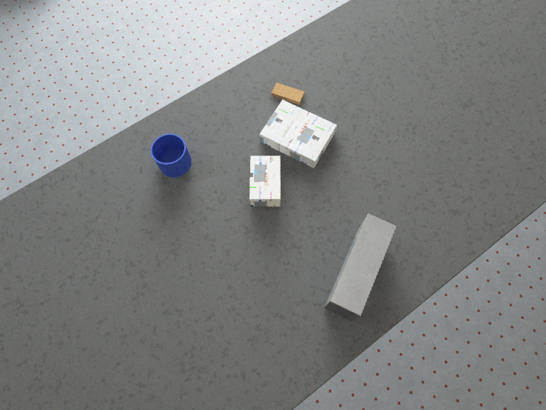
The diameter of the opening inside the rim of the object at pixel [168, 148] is 59 mm.
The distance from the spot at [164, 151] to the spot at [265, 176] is 214 mm.
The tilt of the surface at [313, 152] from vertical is 89 deg.
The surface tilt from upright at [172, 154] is 90 deg.
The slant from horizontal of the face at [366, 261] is 0 deg.
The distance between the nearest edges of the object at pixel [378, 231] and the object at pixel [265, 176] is 147 mm.
